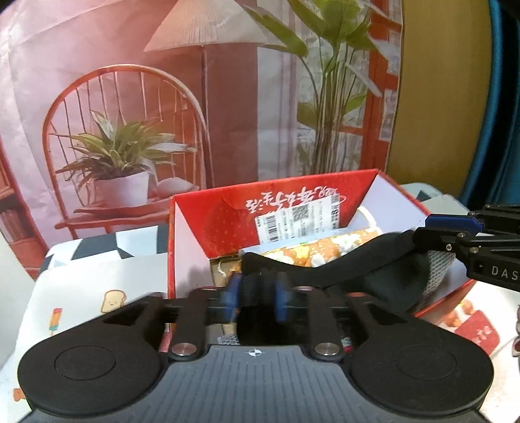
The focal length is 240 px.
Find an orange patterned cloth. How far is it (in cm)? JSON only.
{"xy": [325, 250], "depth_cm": 26.0}
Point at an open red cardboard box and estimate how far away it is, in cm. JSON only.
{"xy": [227, 214], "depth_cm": 31.7}
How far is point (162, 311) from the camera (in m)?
0.082
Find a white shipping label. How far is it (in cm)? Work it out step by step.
Location: (298, 218)
Endpoints: (257, 234), (339, 210)
Size in pixels = √((339 − 257)² + (234 − 210)²) = 85 px
Real size ≈ 13.2 cm
Distance from the camera = focal length × real size ÷ size in pixels = 240 × 13.2 ÷ 85 = 37.3 cm
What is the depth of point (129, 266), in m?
0.363
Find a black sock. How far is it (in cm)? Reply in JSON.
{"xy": [357, 269], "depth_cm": 17.0}
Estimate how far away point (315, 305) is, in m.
0.085
